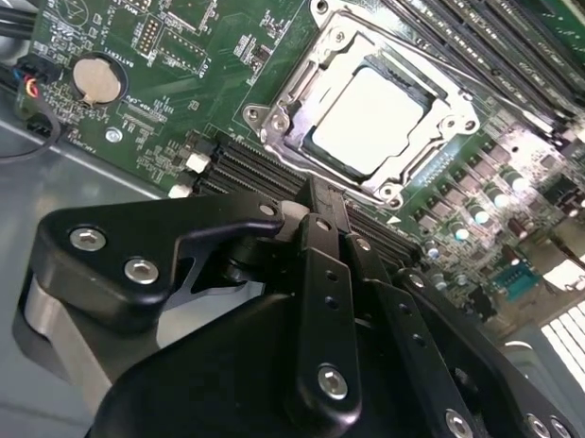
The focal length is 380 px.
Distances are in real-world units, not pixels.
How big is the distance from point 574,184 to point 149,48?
230 millimetres

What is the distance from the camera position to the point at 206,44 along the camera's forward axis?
164 millimetres

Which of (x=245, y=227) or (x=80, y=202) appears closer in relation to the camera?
(x=245, y=227)

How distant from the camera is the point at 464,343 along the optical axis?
97 millimetres

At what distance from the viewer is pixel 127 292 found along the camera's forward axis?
0.217ft

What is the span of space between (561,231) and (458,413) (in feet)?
0.687

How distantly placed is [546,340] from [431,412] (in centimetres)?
21.0

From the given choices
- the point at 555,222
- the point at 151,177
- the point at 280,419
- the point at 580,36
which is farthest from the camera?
the point at 555,222

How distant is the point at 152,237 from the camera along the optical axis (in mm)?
81

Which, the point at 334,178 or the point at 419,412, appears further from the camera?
the point at 334,178

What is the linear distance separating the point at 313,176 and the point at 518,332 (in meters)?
0.186

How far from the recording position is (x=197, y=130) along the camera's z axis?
0.187m

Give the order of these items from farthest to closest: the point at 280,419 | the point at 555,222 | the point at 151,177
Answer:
the point at 555,222
the point at 151,177
the point at 280,419

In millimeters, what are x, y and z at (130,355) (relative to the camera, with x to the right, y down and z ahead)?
(-29, 25, 67)

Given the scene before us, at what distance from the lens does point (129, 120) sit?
0.600 ft

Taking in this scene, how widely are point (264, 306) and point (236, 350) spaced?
15mm

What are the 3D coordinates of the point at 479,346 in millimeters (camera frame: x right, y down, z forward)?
(49, 34, 97)

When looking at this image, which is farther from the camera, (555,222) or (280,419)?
(555,222)

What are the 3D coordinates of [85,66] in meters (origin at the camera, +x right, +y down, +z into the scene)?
(-0.091, -0.067, 0.162)

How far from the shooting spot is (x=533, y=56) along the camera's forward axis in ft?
0.557

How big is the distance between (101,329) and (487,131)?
0.645 ft

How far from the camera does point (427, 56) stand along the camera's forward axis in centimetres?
16.9

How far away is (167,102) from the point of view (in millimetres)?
178
